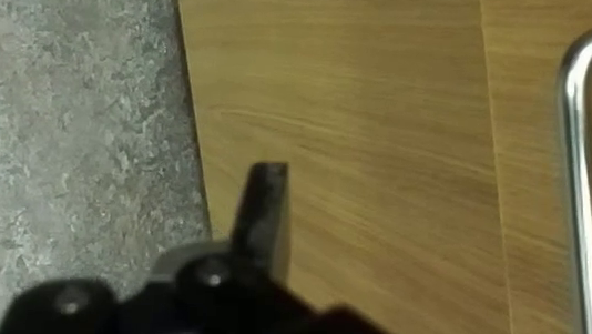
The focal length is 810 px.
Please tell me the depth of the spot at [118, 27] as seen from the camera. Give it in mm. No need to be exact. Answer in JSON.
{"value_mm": 858}
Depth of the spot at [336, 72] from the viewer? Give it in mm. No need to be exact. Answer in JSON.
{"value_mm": 450}
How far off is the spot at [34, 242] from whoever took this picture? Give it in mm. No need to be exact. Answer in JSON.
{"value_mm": 875}
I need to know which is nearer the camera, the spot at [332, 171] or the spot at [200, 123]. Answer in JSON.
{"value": "spot at [332, 171]"}
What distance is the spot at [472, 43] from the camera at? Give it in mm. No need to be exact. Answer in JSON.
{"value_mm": 310}
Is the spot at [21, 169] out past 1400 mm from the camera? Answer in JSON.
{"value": false}
